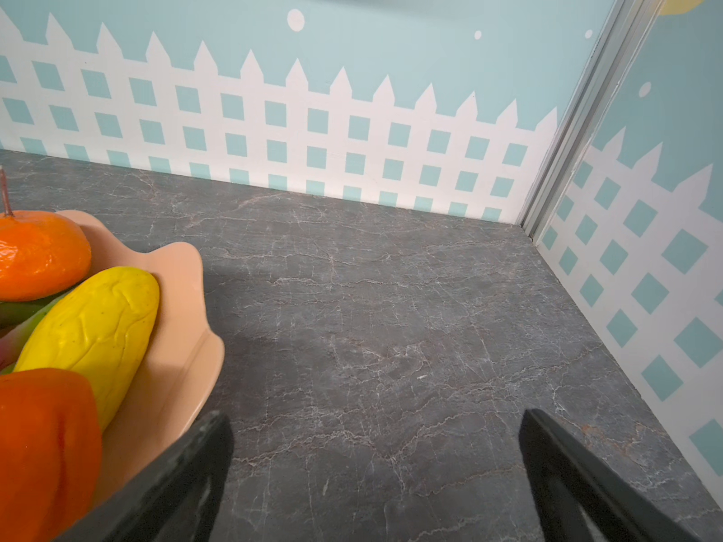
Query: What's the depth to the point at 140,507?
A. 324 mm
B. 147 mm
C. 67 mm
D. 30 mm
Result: C.
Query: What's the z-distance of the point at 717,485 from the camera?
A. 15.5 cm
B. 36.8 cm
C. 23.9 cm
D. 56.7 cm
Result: C.
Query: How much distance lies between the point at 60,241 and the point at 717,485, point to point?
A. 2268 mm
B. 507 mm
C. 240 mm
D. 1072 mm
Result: B.
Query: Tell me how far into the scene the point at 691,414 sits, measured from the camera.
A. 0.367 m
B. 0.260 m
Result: B.
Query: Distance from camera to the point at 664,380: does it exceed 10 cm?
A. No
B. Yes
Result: B.
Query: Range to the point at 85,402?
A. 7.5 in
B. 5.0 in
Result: B.
